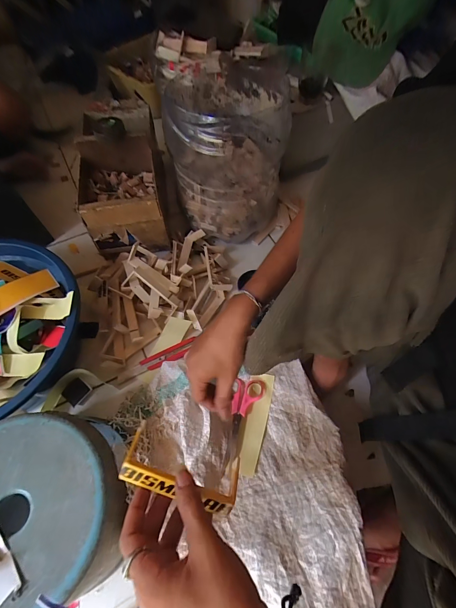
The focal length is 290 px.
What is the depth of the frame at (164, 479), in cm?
29.0
